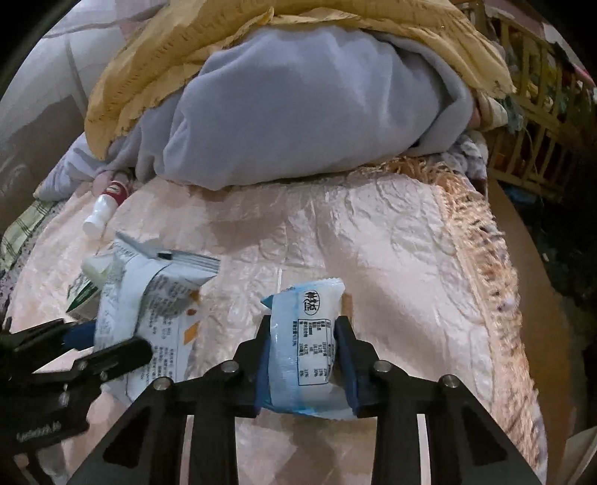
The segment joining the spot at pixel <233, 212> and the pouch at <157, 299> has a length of 114 millimeters.
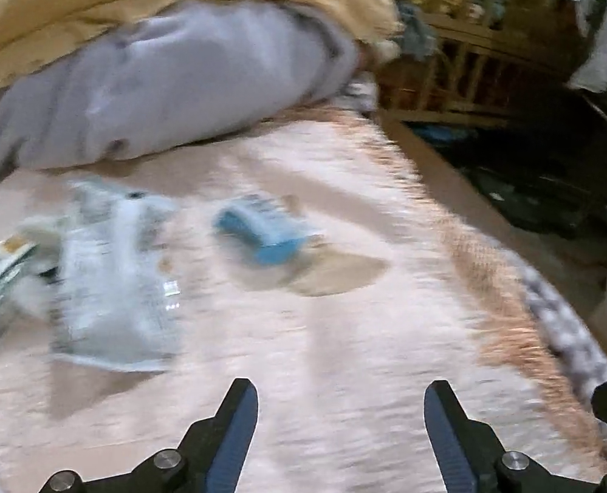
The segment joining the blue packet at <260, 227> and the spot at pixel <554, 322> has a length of 203 millimeters.
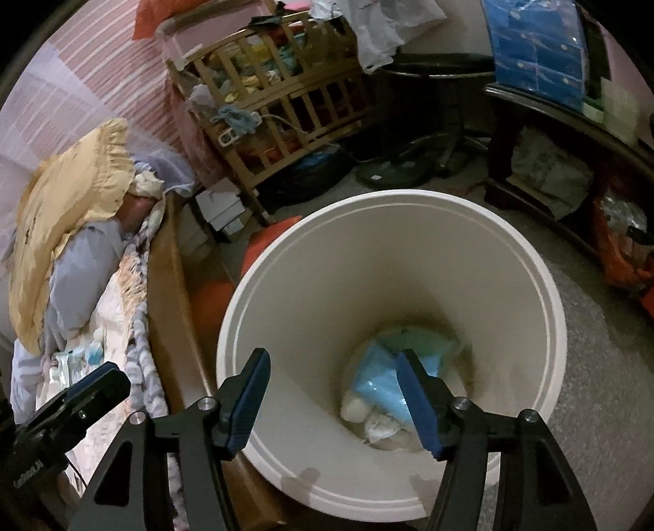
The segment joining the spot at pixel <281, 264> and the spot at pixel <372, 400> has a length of 188 millimeters.
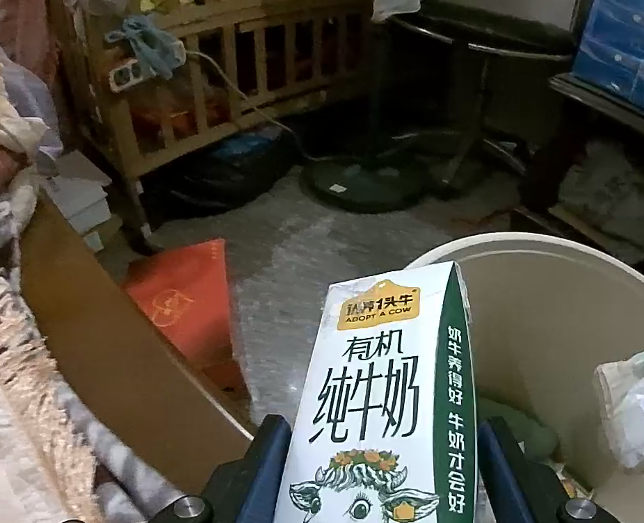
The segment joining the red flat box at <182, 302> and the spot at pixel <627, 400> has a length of 710 millimeters.
